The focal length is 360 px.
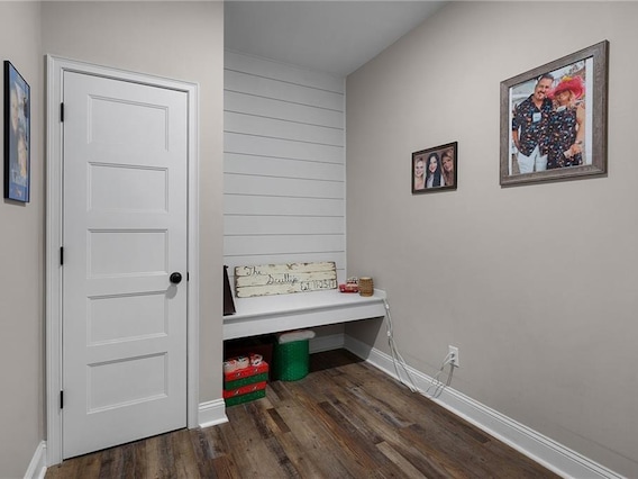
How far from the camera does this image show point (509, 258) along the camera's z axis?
2.03 metres

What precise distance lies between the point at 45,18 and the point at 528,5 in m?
2.49

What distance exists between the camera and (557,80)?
1766 mm

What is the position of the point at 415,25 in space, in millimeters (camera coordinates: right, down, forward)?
(707, -1576, 2615)

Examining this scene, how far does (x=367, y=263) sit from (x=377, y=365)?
88 cm

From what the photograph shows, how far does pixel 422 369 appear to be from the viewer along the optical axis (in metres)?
2.60

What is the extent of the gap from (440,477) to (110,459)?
168 cm

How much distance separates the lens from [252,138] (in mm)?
3088

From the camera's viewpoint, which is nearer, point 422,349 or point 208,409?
point 208,409

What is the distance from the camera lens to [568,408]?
176cm

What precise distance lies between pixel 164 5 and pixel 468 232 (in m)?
2.24

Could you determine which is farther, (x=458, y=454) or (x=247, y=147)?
(x=247, y=147)

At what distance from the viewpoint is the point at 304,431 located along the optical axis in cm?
211

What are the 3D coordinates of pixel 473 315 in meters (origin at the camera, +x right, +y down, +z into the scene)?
(0.98, 0.48, 2.24)

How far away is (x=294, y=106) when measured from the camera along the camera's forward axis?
10.7ft

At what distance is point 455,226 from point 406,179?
60cm

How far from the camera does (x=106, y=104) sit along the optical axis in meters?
1.89

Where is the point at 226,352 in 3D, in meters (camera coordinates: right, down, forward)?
(-0.71, 0.86, 2.72)

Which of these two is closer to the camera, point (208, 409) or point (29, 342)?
point (29, 342)

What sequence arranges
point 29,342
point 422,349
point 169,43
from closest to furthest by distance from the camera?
point 29,342
point 169,43
point 422,349

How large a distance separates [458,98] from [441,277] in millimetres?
1190

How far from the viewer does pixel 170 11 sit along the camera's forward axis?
2.02 metres

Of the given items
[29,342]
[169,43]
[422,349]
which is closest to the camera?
[29,342]
